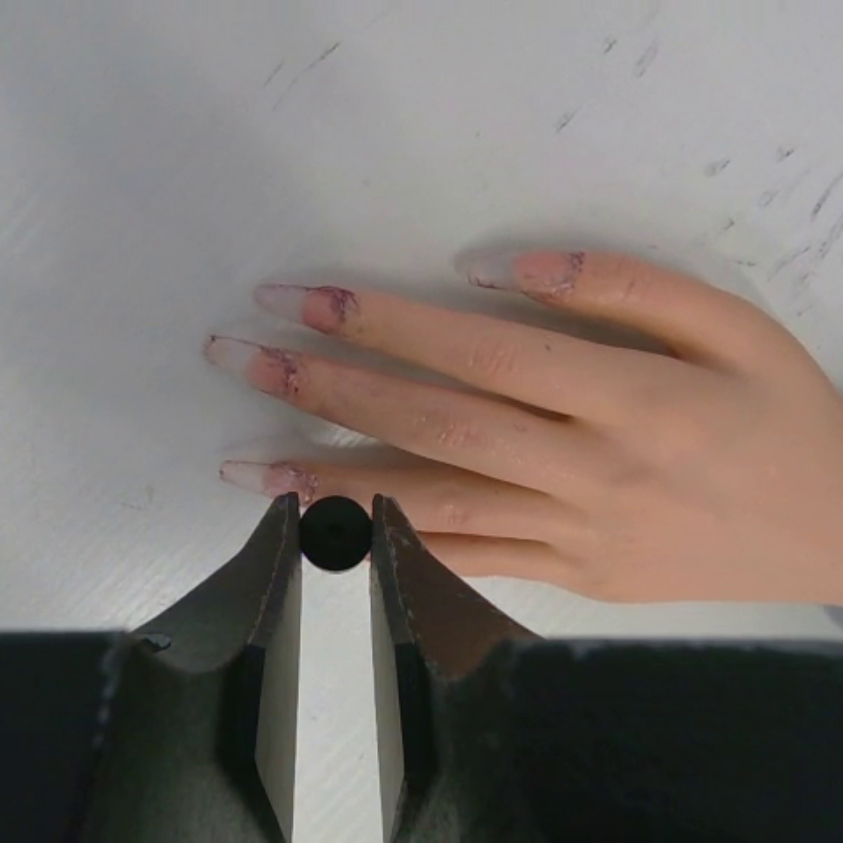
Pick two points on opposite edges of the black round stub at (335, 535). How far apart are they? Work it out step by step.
Actual size ≈ 1.6 cm
Endpoints: (335, 497), (335, 571)
Apparent size = 571 - 497 = 74 px
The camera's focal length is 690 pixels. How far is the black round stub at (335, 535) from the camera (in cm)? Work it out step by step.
Depth = focal length × actual size / apparent size = 690 × 1.6 / 74 = 14.9 cm
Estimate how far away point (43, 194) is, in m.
0.15
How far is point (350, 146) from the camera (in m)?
0.17
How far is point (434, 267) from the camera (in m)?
0.18
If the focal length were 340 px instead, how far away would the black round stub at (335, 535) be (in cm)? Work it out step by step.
Depth = focal length × actual size / apparent size = 340 × 1.6 / 74 = 7.4 cm
